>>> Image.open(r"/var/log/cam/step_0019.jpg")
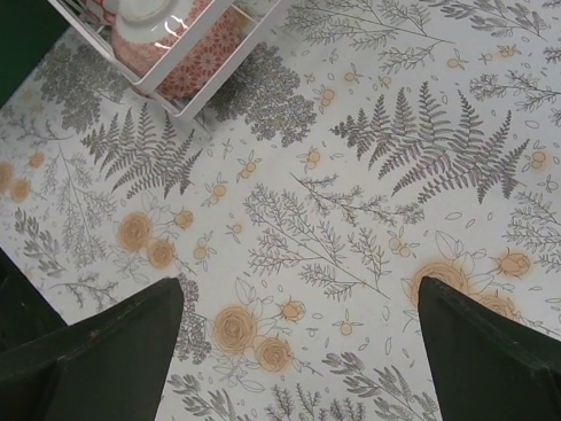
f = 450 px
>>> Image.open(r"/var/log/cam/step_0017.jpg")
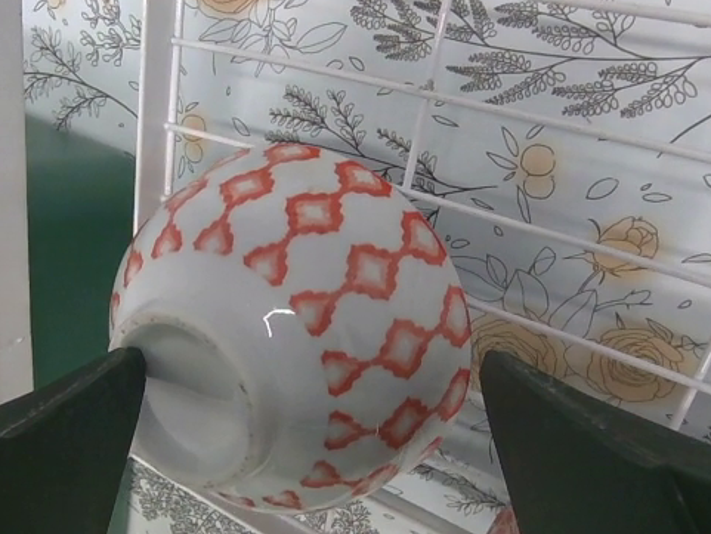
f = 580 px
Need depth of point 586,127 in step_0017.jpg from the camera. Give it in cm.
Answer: 18.1
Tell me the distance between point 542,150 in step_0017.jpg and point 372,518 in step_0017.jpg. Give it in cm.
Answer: 17.0
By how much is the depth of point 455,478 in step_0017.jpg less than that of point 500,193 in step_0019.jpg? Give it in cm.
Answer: 9.8
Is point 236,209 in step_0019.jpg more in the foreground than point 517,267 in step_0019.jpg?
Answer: Nope.
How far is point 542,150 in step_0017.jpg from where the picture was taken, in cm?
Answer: 19.0
